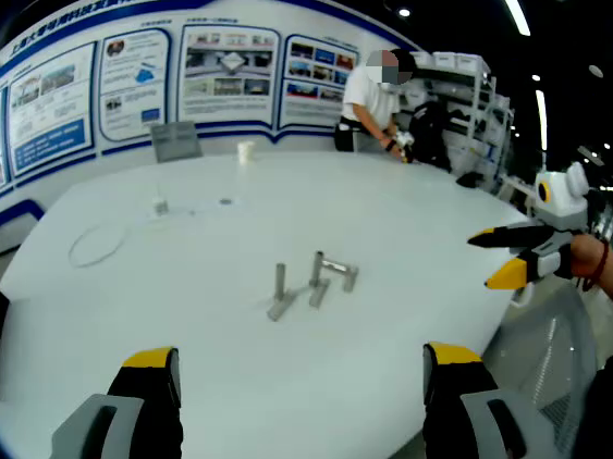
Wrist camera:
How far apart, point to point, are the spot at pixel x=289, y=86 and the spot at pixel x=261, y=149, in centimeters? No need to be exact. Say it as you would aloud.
Seventy-five centimetres
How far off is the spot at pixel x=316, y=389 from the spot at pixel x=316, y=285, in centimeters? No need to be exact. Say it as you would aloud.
Sixteen centimetres
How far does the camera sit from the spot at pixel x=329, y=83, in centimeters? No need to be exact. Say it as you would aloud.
Two hundred twenty-five centimetres
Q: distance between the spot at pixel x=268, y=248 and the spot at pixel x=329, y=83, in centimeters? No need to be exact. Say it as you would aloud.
Two hundred fifty-four centimetres
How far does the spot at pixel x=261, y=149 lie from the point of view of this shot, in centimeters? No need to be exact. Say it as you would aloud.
Two hundred thirty-one centimetres
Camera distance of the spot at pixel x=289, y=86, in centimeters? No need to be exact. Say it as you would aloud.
Two hundred seven centimetres
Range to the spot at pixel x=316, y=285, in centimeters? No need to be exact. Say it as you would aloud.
Thirty-four centimetres
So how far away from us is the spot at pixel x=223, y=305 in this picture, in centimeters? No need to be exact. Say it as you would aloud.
Twenty-eight centimetres
